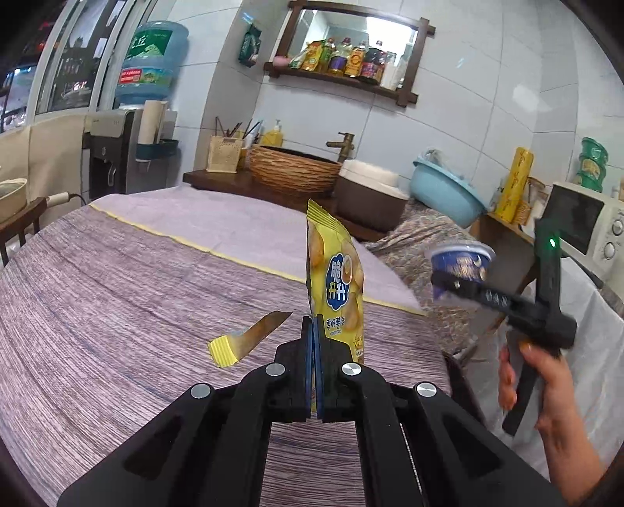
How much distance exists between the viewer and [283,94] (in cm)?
100.7

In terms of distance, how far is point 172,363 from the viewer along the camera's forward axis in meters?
0.189

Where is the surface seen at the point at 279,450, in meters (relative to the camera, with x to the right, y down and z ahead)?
(-0.028, 0.155, 0.152)

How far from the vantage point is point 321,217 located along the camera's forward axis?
14.5 cm

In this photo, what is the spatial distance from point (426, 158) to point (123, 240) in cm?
94.0

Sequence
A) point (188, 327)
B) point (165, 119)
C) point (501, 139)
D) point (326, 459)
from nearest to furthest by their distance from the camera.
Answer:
point (326, 459) < point (188, 327) < point (165, 119) < point (501, 139)

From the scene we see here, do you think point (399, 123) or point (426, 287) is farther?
point (399, 123)

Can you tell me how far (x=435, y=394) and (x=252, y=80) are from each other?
51.44 inches

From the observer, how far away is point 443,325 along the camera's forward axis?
793 mm

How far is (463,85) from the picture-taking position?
2.504ft

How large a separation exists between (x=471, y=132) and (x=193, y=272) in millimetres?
1274

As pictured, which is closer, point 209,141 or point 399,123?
point 209,141

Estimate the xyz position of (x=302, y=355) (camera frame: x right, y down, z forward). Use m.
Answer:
(-0.005, 0.039, 0.093)

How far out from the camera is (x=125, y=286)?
0.800 feet

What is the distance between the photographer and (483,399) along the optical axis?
1.528 feet

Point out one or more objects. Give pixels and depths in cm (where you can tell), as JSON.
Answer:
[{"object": "wooden counter", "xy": [234, 181], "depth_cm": 82.1}, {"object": "purple tablecloth", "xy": [117, 293], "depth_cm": 23.0}, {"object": "yellow chip bag", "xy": [335, 281], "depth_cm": 14.4}, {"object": "torn yellow wrapper strip", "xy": [246, 339]}, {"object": "chopstick holder", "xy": [224, 156], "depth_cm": 89.5}, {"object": "brown pot", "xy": [369, 197], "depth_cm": 67.4}]

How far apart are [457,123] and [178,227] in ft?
4.011

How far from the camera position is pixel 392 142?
39.23 inches
